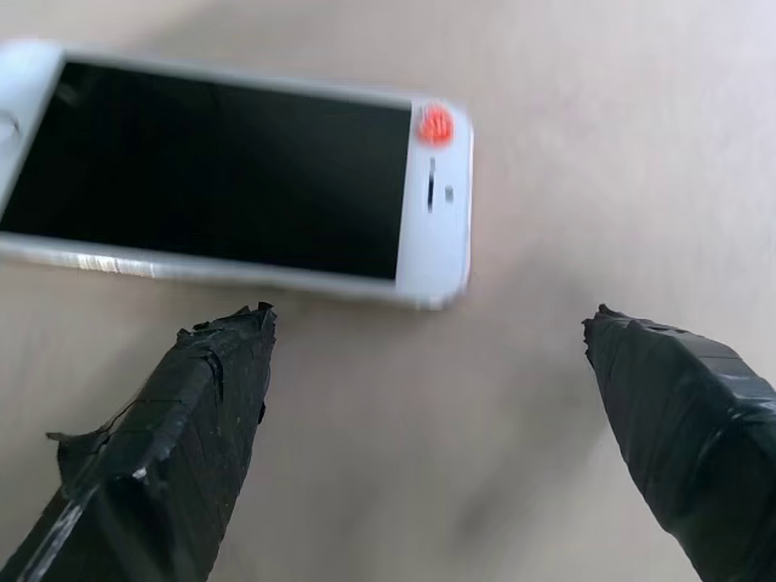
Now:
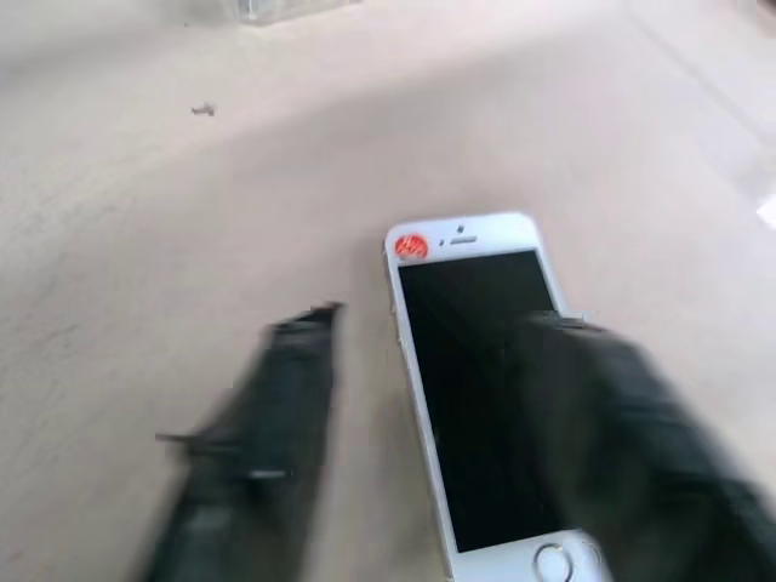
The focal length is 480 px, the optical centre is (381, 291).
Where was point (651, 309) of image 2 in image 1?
[678, 63]
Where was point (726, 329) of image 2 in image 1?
[756, 69]
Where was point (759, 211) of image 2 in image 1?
out of view
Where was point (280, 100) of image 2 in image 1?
out of view
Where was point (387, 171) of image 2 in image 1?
out of view
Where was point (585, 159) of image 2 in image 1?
out of view
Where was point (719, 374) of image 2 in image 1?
[763, 113]
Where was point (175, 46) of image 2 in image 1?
out of view
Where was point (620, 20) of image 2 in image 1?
out of view
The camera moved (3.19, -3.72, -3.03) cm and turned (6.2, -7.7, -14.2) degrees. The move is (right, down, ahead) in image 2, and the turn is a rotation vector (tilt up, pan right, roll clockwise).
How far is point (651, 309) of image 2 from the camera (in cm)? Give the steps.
Same point in image 1: (678, 63)
Lens distortion: small
Corrected for the turn = (678, 63) rotated by (-6.2, 7.7, 14.2) degrees = (807, 195)
Parallax in x = 807 - 651 = 156 px
Pixels from centre = 807 - 381 = 426 px
Depth = (focal length * move right - pixels from centre * move ahead) / parallax = (480 * 3.19 - 426 * (-3.03)) / 156 = (1531.2 - (-1290.78)) / 156 = 2821.98 / 156 = 18.1 cm
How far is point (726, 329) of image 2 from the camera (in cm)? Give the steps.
Same point in image 1: (756, 69)
Lens distortion: small
Corrected for the turn = (756, 69) rotated by (-6.2, 7.7, 14.2) degrees = (899, 219)
Parallax in x = 899 - 726 = 173 px
Pixels from centre = 899 - 381 = 518 px
Depth = (focal length * move right - pixels from centre * move ahead) / parallax = (480 * 3.19 - 518 * (-3.03)) / 173 = (1531.2 - (-1569.54)) / 173 = 3100.74 / 173 = 17.9 cm
